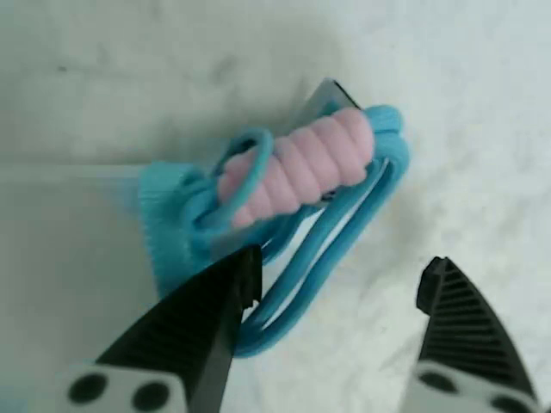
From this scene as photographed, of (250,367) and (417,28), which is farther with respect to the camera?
(250,367)

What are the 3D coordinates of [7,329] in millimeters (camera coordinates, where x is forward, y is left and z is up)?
(155, 111, -49)

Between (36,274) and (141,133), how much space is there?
7.0cm

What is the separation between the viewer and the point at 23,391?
16.5cm

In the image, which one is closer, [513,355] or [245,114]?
[513,355]

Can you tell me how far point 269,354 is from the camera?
166mm

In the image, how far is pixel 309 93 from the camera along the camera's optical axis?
12.8cm

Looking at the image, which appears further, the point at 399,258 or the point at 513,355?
the point at 399,258

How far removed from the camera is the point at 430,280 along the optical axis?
0.119 metres

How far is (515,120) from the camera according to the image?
131 millimetres

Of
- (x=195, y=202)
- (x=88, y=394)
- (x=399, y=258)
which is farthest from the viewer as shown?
(x=399, y=258)

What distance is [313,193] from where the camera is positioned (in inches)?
4.43

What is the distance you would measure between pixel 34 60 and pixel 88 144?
29 mm

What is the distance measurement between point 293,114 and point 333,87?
0.017 m

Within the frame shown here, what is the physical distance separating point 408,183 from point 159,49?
9.5 cm

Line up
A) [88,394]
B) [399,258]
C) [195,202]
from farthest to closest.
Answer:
[399,258] > [195,202] > [88,394]

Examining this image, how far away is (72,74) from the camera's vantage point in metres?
0.125

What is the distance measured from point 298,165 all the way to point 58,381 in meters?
0.074

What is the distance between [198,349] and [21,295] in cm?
10.2

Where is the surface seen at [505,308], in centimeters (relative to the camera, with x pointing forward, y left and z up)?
(15.5, -8.8, -4.1)

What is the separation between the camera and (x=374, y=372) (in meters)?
0.168

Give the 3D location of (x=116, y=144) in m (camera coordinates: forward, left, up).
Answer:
(0.133, 0.057, 0.021)

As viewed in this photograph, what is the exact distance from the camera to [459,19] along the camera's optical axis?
0.121 m
